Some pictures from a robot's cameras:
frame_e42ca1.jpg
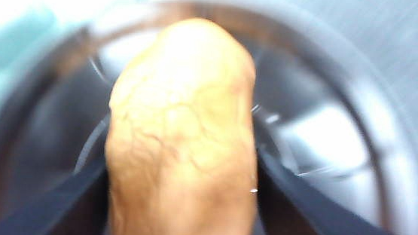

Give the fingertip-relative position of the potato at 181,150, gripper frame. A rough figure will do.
0 cm left, then 2 cm up, then 3 cm back
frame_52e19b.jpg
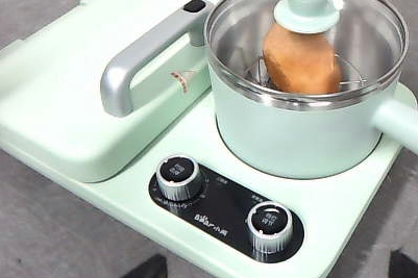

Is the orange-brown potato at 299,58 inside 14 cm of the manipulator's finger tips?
No
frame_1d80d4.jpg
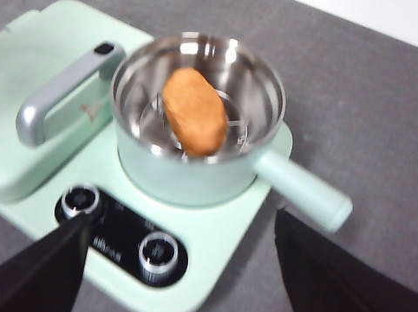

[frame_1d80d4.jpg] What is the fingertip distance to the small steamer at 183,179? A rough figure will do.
About 20 cm
